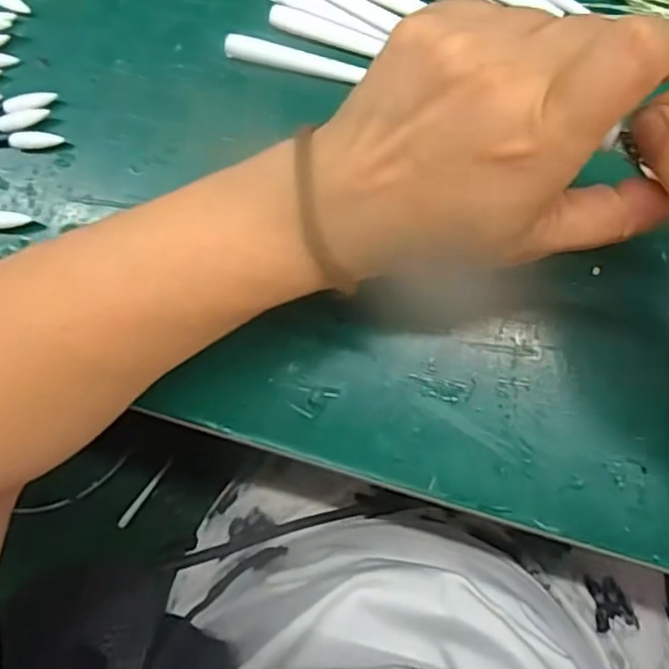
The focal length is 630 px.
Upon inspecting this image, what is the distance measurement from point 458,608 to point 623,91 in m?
0.323

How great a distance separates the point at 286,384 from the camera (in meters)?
0.286

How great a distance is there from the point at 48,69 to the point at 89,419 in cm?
18.4

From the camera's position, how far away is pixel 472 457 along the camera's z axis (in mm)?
271

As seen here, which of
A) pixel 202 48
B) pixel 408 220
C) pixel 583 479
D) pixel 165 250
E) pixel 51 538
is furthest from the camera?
pixel 51 538

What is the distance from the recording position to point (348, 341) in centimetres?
28.3

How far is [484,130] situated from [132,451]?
39.78 inches

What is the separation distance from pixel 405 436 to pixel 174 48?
8.80 inches

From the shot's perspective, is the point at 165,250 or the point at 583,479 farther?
the point at 583,479

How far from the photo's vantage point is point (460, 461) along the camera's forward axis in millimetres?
272

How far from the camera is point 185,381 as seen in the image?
28.5cm

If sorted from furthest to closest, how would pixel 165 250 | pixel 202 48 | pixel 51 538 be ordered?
pixel 51 538
pixel 202 48
pixel 165 250

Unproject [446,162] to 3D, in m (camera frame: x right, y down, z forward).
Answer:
(0.033, -0.050, 0.171)

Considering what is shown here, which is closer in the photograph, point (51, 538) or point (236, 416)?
point (236, 416)

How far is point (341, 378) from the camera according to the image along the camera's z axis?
28.2 centimetres

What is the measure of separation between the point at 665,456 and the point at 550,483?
0.049 metres

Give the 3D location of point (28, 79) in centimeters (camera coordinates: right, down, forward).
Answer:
(-15.3, -13.2, 32.0)

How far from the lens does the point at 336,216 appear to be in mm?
195

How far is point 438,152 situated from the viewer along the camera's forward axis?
0.171m

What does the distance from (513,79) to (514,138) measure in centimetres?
1.6

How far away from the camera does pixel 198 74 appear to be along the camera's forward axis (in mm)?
309

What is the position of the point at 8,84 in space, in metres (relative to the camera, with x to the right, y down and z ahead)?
(-0.162, -0.129, 0.321)
